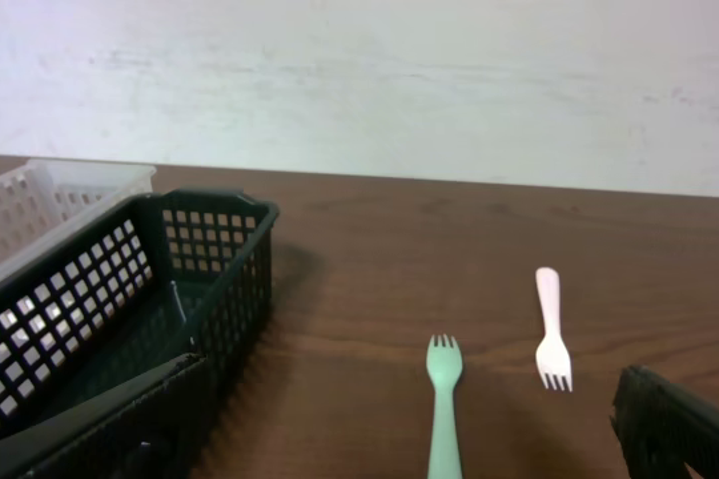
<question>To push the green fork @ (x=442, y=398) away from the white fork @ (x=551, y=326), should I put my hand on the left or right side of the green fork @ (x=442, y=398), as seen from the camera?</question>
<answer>Right.</answer>
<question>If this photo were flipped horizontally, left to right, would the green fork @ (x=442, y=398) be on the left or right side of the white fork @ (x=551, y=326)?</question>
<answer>Right.</answer>
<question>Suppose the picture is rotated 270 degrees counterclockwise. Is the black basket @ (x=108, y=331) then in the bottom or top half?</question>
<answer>Top.</answer>
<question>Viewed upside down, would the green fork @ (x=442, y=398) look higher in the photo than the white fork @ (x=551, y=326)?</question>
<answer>Yes.</answer>
